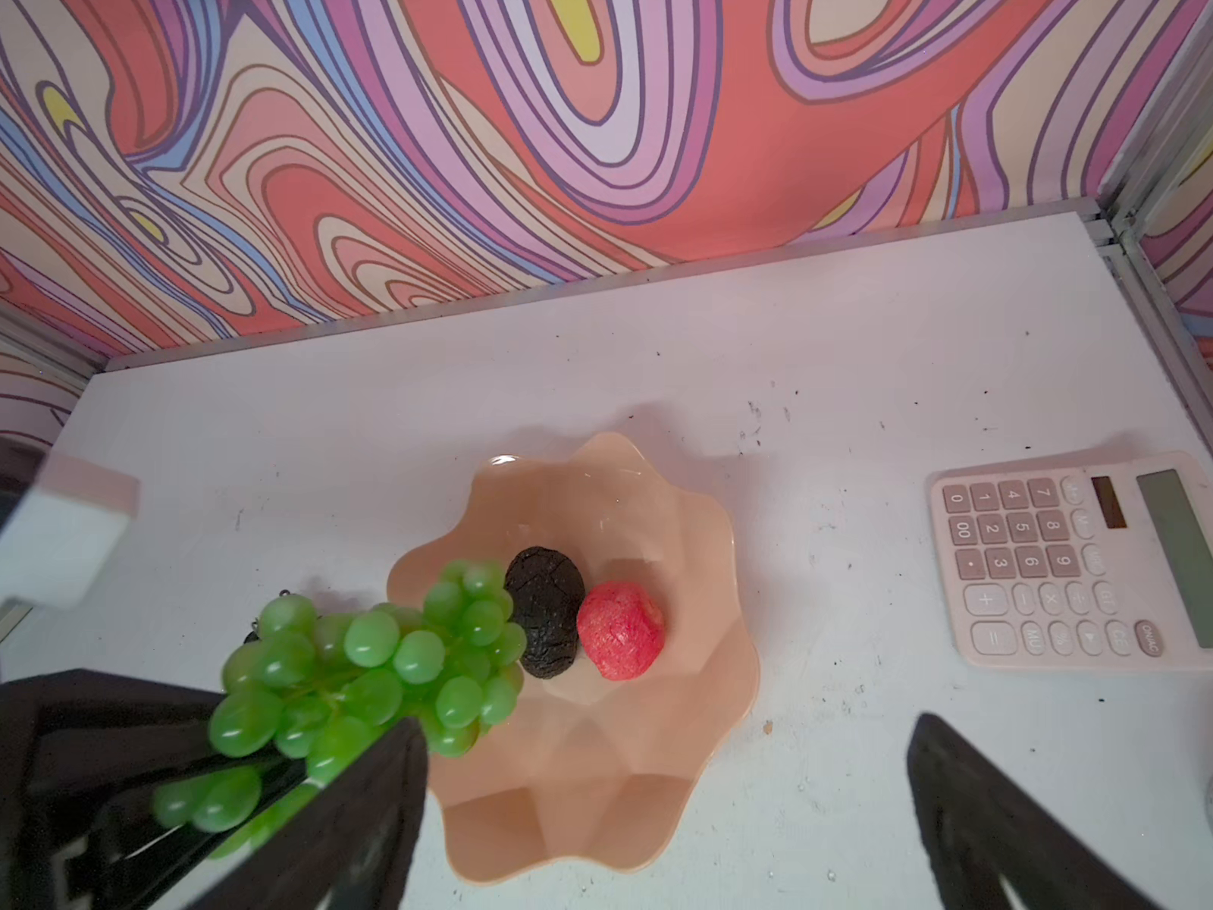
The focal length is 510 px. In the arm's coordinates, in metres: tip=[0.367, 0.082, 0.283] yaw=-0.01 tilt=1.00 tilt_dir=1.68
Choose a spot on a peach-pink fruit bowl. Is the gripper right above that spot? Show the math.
Peach-pink fruit bowl: pixel (590, 802)
Where the gripper would land: (743, 763)
Offset right in the picture: about -0.092 m
Offset up in the picture: about -0.021 m
Picture right, in the arm's axes = (cos(yaw), sin(yaw)) = (cos(-0.01), sin(-0.01)) = (1.000, -0.010)
Picture up, in the arm's axes = (-sin(yaw), cos(yaw)) = (0.010, 1.000)
Move = offset right * picture right + offset up * picture up = -0.092 * (1.000, -0.010) + (-0.021) * (0.010, 1.000) = (-0.092, -0.020) m
Goal = tip + move = (0.367, 0.082) + (-0.092, -0.020) = (0.275, 0.062) m
Distance to move = sqrt((-0.092)^2 + (-0.020)^2) = 0.094 m
Lined up (within 0.02 m)? 0.094 >= 0.02, so no
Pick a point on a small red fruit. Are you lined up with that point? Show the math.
Small red fruit: pixel (620, 629)
Where the gripper would land: (743, 763)
Offset right in the picture: about -0.071 m
Offset up in the picture: about 0.067 m
Picture right, in the arm's axes = (cos(yaw), sin(yaw)) = (cos(-0.01), sin(-0.01)) = (1.000, -0.010)
Picture up, in the arm's axes = (-sin(yaw), cos(yaw)) = (0.010, 1.000)
Move = offset right * picture right + offset up * picture up = -0.071 * (1.000, -0.010) + 0.067 * (0.010, 1.000) = (-0.070, 0.068) m
Goal = tip + move = (0.367, 0.082) + (-0.070, 0.068) = (0.297, 0.150) m
Distance to move = sqrt((-0.070)^2 + 0.068^2) = 0.098 m
Lined up (within 0.02 m)? 0.098 >= 0.02, so no
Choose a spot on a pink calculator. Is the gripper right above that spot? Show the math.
Pink calculator: pixel (1094, 558)
Where the gripper would land: (743, 763)
Offset right in the picture: about 0.235 m
Offset up in the picture: about 0.110 m
Picture right, in the arm's axes = (cos(yaw), sin(yaw)) = (cos(-0.01), sin(-0.01)) = (1.000, -0.010)
Picture up, in the arm's axes = (-sin(yaw), cos(yaw)) = (0.010, 1.000)
Move = offset right * picture right + offset up * picture up = 0.235 * (1.000, -0.010) + 0.110 * (0.010, 1.000) = (0.236, 0.108) m
Goal = tip + move = (0.367, 0.082) + (0.236, 0.108) = (0.603, 0.190) m
Distance to move = sqrt(0.236^2 + 0.108^2) = 0.260 m
Lined up (within 0.02 m)? 0.260 >= 0.02, so no
